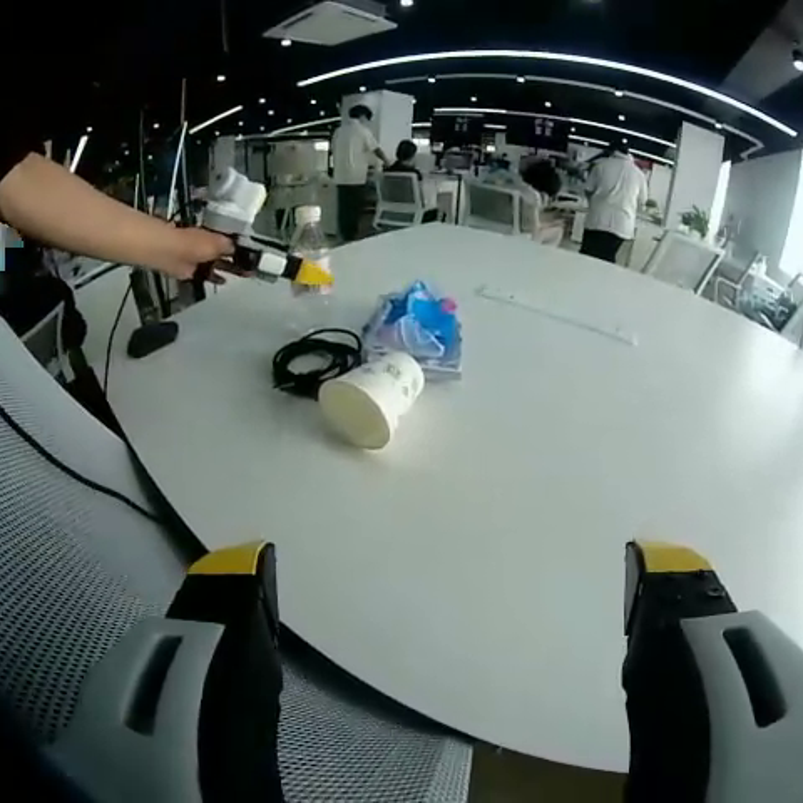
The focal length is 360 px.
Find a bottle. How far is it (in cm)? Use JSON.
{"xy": [310, 243], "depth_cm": 38.4}
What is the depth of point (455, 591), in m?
0.210
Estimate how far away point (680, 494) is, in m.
0.281
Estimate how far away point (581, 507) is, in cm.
27.1
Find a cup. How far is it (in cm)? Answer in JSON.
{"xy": [365, 402], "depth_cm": 28.1}
